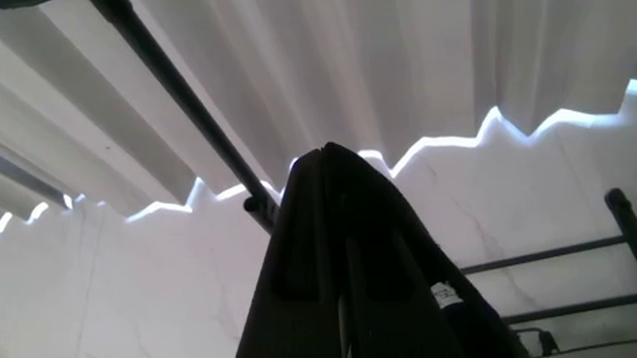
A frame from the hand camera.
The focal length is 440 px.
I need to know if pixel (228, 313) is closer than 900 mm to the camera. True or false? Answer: false
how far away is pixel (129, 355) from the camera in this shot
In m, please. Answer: 1.316 m
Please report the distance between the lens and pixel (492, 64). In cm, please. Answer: 117.2 cm
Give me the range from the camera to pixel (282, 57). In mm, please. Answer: 1015 mm
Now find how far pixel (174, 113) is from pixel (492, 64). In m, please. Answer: 0.849 m
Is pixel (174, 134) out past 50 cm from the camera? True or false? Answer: true
